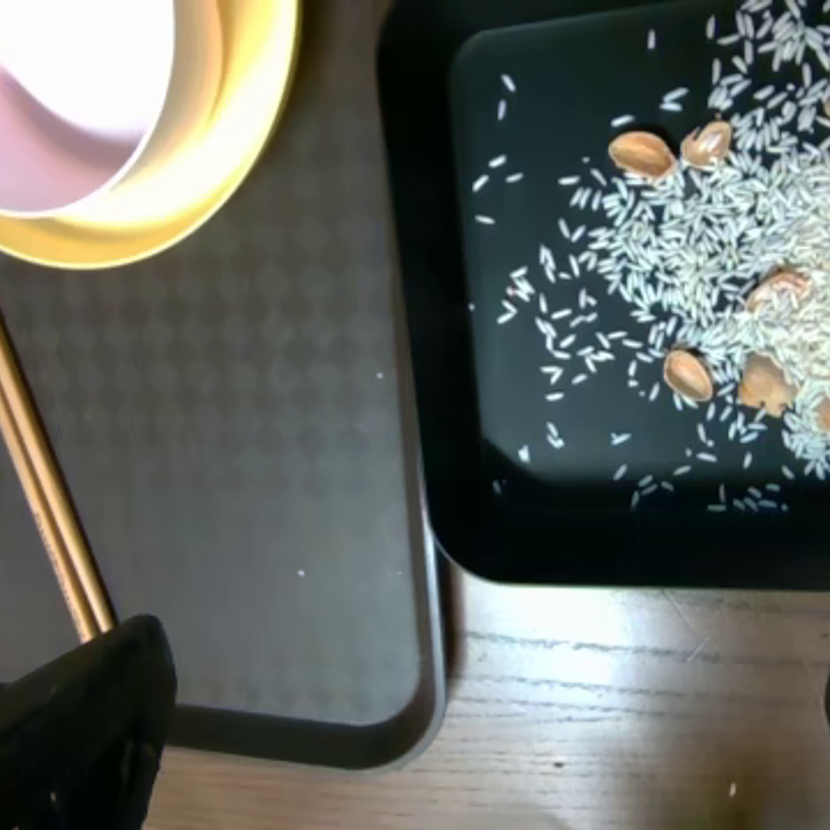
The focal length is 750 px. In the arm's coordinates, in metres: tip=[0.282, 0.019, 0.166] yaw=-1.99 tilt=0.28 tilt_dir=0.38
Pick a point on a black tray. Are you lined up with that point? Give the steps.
Black tray: at (547, 526)
Going straight down, the gripper lands at: (597, 398)
Gap right in the picture ≈ -0.016 m
Gap up in the picture ≈ -0.048 m
Picture right, in the arm's axes = (cos(yaw), sin(yaw)) = (cos(-1.99), sin(-1.99)) = (-0.407, -0.913)
Picture up, in the arm's axes = (-sin(yaw), cos(yaw)) = (0.913, -0.407)
Move = gap right · picture right + gap up · picture up = -0.016 · (-0.407, -0.913) + (-0.048) · (0.913, -0.407) = (-0.037, 0.034) m
New position = tip + move = (0.282, 0.019) + (-0.037, 0.034) = (0.245, 0.053) m
Length of the move = √((-0.037)² + 0.034²) = 0.050 m
Lined up (within 0.02 m)? 0.050 ≥ 0.02, so no
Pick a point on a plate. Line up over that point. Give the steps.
Plate: at (137, 222)
Going straight down, the gripper lands at: (597, 398)
Gap right in the picture ≈ -0.168 m
Gap up in the picture ≈ 0.060 m
Picture right, in the arm's axes = (cos(yaw), sin(yaw)) = (cos(-1.99), sin(-1.99)) = (-0.407, -0.913)
Picture up, in the arm's axes = (-sin(yaw), cos(yaw)) = (0.913, -0.407)
Move = gap right · picture right + gap up · picture up = -0.168 · (-0.407, -0.913) + 0.060 · (0.913, -0.407) = (0.123, 0.129) m
New position = tip + move = (0.282, 0.019) + (0.123, 0.129) = (0.405, 0.148) m
Length of the move = √(0.123² + 0.129²) = 0.178 m
Lined up before the move (within 0.02 m)? 0.178 ≥ 0.02, so no
